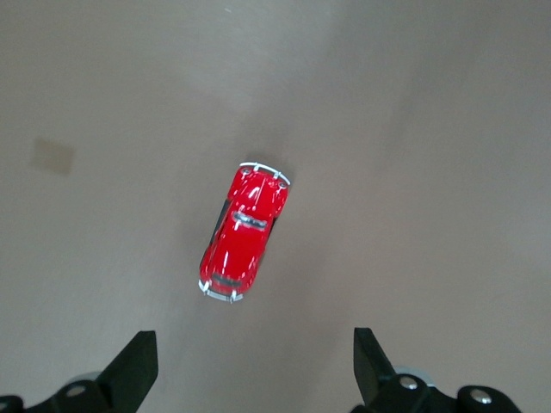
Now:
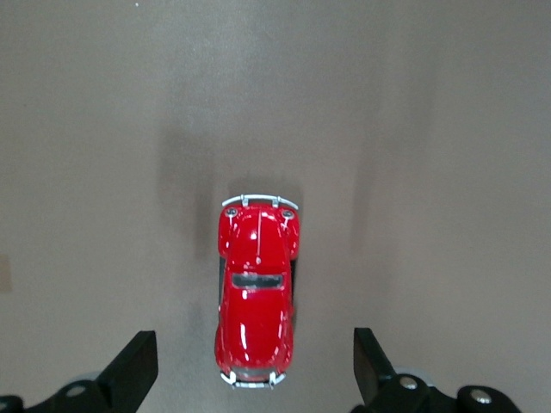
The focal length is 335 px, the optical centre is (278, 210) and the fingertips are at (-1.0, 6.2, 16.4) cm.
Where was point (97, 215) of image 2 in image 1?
[147, 142]
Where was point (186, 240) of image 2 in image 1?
[205, 180]
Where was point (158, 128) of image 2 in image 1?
[212, 97]
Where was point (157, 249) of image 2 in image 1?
[182, 180]
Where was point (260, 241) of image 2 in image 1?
[259, 196]
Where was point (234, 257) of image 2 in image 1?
[238, 201]
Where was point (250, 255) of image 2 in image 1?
[249, 203]
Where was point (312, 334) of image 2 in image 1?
[270, 275]
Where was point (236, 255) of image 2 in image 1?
[240, 200]
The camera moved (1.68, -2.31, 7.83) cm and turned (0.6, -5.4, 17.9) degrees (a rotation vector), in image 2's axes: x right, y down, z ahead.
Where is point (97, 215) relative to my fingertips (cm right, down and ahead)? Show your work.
Match in image 1: (147, 142)
Lens distortion: small
With the camera's turn undone = (147, 142) rotated by (-0.6, 5.4, -17.9) degrees = (169, 185)
Shift in x = 169 - 97 = 72 px
Pixels from centre = 169 - 278 = -109 px
Depth = (focal length · move right - pixels from centre · move ahead) / shift = (335 · 1.68 - (-109) · 7.83) / 72 = (562.8 - (-853.47)) / 72 = 1416.27 / 72 = 19.7 cm
Right of the camera = (x - centre x) · depth / focal length = (97 - 278) · 19.7 / 335 = -10.6 cm
Down from the camera = (y - centre y) · depth / focal length = (215 - 210) · 19.7 / 335 = 0.3 cm
From the fingertips = (right, down, depth) - fingertips = (-10.6, 0.3, 19.7) - (-1.0, 6.2, 16.4) = (-9.6, -5.9, 3.3) cm
Between the fingers? no
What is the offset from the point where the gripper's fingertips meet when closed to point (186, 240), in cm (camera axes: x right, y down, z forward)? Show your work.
Match in image 1: (205, 180)
Lens distortion: small
With the camera's turn undone = (205, 180) rotated by (-0.6, 5.4, -17.9) degrees = (232, 203)
Shift in x = 232 - 186 = 46 px
Pixels from centre = 232 - 278 = -46 px
Depth = (focal length · move right - pixels from centre · move ahead) / shift = (335 · 1.68 - (-46) · 7.83) / 46 = (562.8 - (-360.18)) / 46 = 922.98 / 46 = 20.1 cm
Right of the camera = (x - centre x) · depth / focal length = (186 - 278) · 20.1 / 335 = -5.5 cm
Down from the camera = (y - centre y) · depth / focal length = (240 - 210) · 20.1 / 335 = 1.8 cm
From the fingertips = (right, down, depth) - fingertips = (-5.5, 1.8, 20.1) - (-1.0, 6.2, 16.4) = (-4.5, -4.4, 3.7) cm
Between the fingers? no
